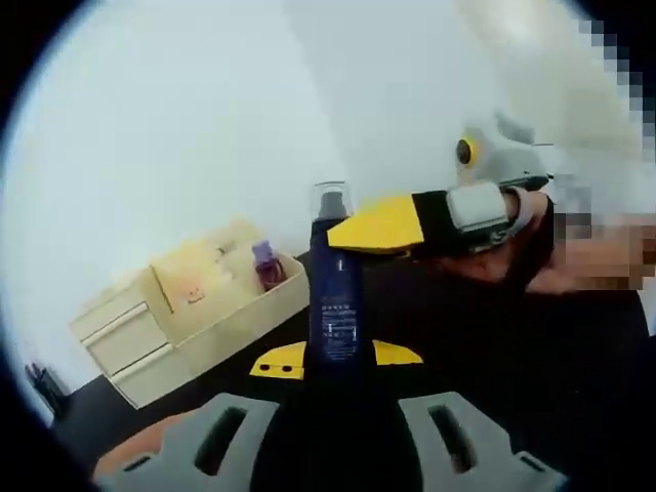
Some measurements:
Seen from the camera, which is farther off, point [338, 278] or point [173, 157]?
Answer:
Farther: point [173, 157]
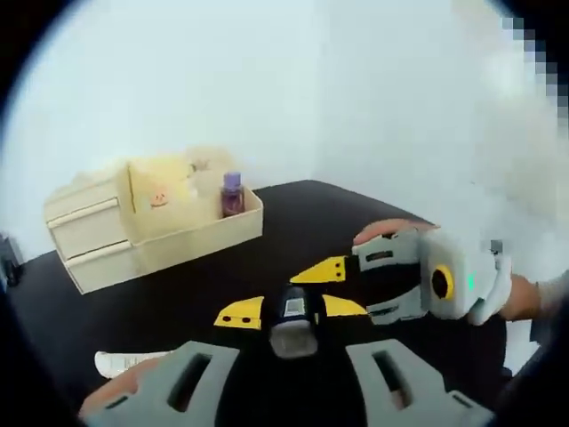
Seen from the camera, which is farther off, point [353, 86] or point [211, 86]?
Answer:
Farther: point [353, 86]
